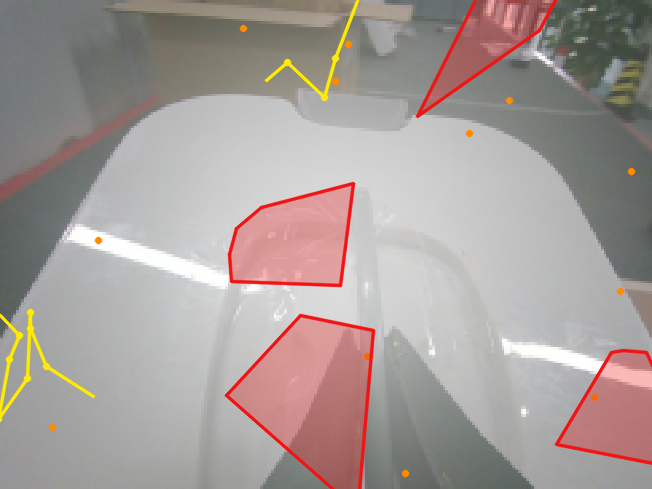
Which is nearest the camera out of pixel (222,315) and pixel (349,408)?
Pixel (349,408) is nearer.
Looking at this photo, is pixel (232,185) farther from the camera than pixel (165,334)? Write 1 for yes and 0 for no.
1
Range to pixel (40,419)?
11.4 cm.
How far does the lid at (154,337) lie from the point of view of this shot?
Roughly 12.8 cm.
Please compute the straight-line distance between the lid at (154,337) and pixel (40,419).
About 3.6 cm, straight-line.
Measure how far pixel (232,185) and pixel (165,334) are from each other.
My estimate is 7.3 cm.
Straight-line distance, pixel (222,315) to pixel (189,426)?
My estimate is 3.5 cm.
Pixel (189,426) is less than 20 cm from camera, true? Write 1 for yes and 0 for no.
1
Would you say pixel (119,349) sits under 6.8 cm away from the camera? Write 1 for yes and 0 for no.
0
